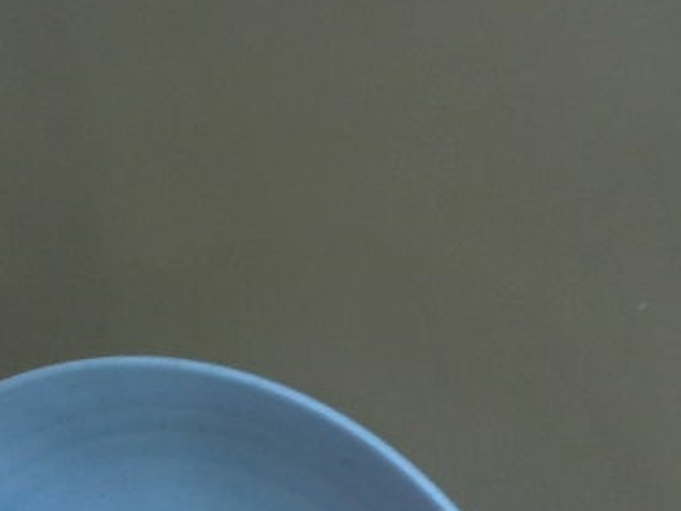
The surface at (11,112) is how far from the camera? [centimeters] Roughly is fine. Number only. 26
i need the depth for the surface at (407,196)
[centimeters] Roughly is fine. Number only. 23
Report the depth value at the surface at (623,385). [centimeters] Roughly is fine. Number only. 22
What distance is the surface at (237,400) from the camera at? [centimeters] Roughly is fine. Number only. 22
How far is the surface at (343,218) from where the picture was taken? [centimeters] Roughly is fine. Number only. 24
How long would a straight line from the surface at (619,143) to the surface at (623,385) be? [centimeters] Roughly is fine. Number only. 6
